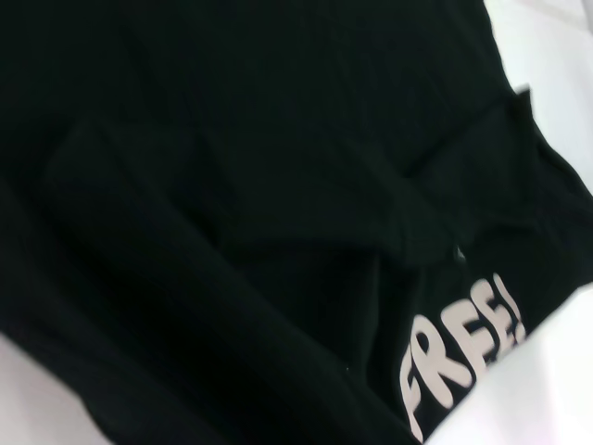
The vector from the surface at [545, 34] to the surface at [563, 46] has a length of 5 cm.
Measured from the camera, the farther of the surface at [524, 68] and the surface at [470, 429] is the surface at [524, 68].
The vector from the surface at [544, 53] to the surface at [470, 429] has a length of 46 cm.
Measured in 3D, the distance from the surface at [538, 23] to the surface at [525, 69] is 11 cm.
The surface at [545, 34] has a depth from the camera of 65 cm.
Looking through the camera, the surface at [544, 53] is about 63 cm away.
